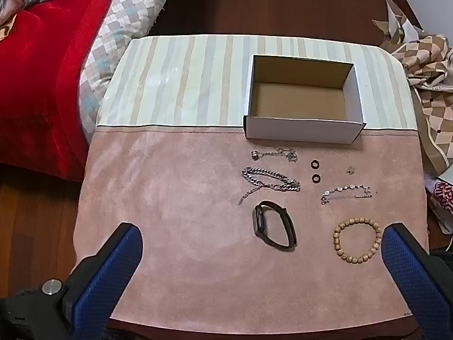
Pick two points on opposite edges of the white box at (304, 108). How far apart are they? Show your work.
Real size ~ 13.9 cm
Edges: (303, 141), (307, 58)
Apparent size = sqrt((307 - 303)**2 + (141 - 58)**2) = 83 px
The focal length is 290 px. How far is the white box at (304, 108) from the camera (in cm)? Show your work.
Depth = focal length * real size / apparent size = 290 * 13.9 / 83 = 48.6 cm
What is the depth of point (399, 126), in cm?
49.3
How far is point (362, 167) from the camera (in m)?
0.455
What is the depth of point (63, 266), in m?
0.718
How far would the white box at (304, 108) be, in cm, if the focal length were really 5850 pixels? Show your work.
Depth = focal length * real size / apparent size = 5850 * 13.9 / 83 = 979.7 cm
